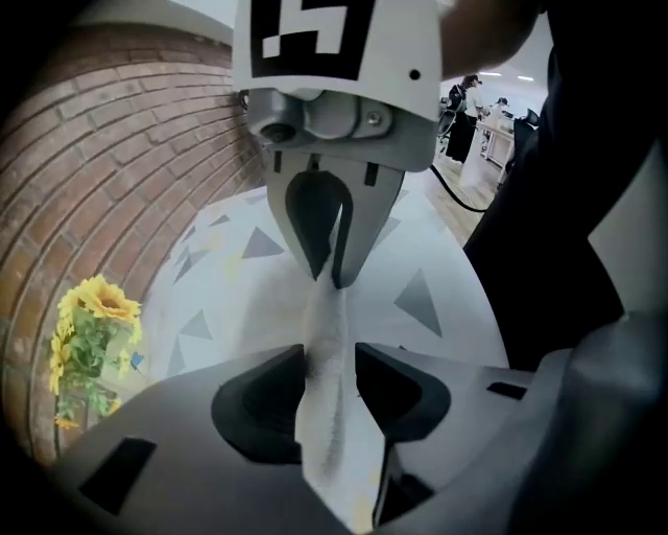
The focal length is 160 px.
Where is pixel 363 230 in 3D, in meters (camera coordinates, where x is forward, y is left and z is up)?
(0.093, -0.021, 0.023)

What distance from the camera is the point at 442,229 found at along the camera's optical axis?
0.658 feet

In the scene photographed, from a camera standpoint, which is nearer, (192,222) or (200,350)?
(200,350)

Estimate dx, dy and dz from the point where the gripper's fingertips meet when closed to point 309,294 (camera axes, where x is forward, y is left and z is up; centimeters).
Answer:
(6.9, 3.2, 2.4)

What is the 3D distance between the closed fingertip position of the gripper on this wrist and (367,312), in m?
0.06

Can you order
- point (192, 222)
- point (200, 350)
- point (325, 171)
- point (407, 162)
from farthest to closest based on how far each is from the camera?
point (192, 222)
point (200, 350)
point (325, 171)
point (407, 162)

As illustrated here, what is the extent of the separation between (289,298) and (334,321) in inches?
2.65

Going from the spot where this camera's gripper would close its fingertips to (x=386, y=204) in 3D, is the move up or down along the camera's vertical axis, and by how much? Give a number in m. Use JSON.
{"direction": "up", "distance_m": 0.088}

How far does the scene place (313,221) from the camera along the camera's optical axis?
0.440 ft

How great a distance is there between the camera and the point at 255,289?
0.20 metres

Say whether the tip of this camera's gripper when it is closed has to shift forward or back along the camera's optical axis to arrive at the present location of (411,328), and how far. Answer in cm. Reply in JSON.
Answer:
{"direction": "forward", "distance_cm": 2.7}

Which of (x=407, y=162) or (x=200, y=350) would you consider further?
(x=200, y=350)

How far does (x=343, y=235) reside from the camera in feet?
0.34

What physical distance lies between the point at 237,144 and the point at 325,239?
0.83m

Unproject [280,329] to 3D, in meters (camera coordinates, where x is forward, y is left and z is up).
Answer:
(0.159, 0.054, -0.066)

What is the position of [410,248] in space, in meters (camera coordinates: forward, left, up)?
(0.190, -0.105, 0.027)

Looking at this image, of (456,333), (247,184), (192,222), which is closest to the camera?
(456,333)

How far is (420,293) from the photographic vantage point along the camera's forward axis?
155 millimetres

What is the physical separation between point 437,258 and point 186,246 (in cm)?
50.8

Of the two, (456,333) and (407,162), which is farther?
(456,333)

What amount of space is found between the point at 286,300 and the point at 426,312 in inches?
6.04

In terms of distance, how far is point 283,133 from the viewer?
0.205ft

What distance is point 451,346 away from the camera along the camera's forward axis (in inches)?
4.67

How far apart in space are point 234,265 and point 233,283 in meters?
0.04

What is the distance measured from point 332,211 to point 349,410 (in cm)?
19.2

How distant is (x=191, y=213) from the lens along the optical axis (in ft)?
1.23

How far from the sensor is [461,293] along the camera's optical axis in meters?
0.14
